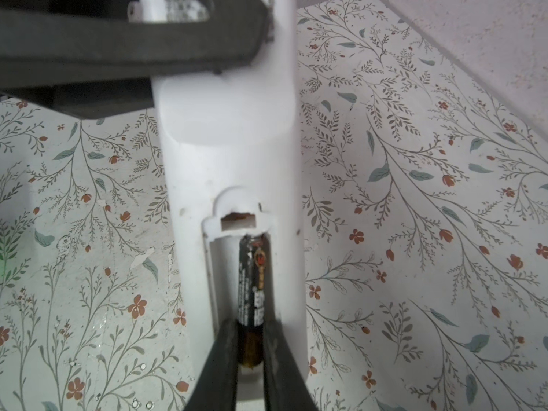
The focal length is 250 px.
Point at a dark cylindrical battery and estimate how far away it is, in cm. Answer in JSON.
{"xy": [252, 243], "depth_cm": 8.1}
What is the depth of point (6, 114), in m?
0.355
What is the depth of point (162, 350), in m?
0.236
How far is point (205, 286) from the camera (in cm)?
7.9
